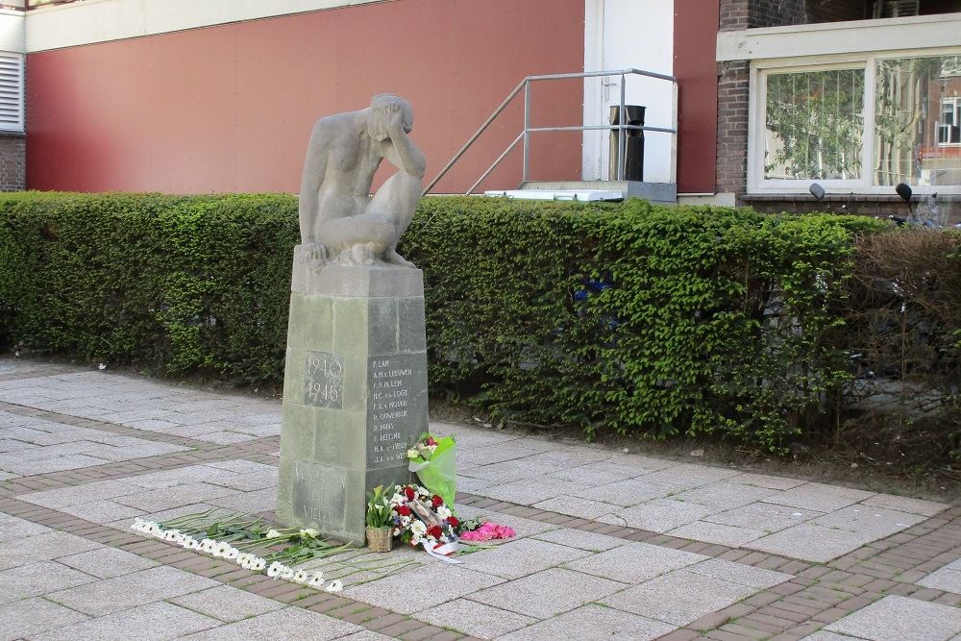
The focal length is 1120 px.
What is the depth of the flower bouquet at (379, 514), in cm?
594.9
